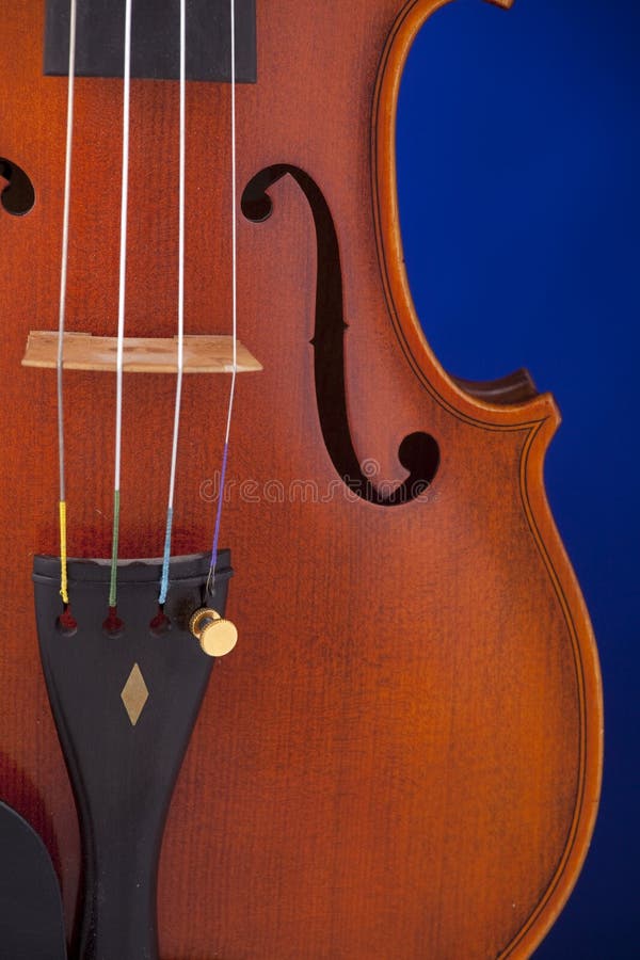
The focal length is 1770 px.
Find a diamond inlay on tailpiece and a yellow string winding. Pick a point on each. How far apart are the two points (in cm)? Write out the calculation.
Diamond inlay on tailpiece: pixel (134, 694), depth ~ 35.7 cm
Yellow string winding: pixel (63, 554), depth ~ 35.0 cm
Offset in the image plane ~ 3.2 cm
Depth offset = 35.7 - 35.0 = 0.7 cm
Straight-line distance = sqrt(offset in the image plane**2 + depth offset**2) = sqrt(3.2**2 + 0.7**2) = 3.3 cm
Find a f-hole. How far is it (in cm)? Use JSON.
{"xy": [332, 352], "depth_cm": 38.0}
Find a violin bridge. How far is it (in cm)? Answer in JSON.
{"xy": [138, 353], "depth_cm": 35.9}
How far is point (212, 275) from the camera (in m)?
0.37
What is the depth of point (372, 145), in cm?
37.9
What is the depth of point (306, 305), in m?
0.38
